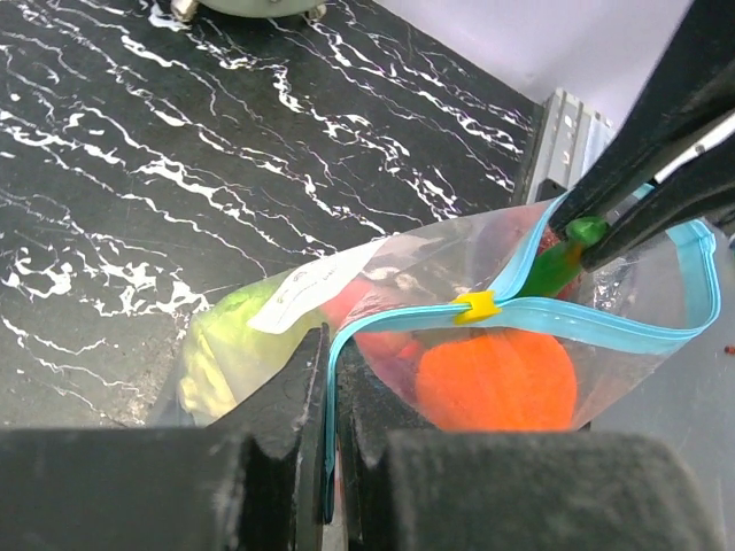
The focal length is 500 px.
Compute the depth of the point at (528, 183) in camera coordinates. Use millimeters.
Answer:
597 millimeters
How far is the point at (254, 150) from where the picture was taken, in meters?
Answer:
0.460 meters
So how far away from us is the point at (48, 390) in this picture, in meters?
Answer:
0.306 meters
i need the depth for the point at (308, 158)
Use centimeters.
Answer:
48.1 centimeters
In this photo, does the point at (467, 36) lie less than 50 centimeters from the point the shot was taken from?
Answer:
no
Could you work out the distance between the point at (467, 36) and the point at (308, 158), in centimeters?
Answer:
34.1 centimeters
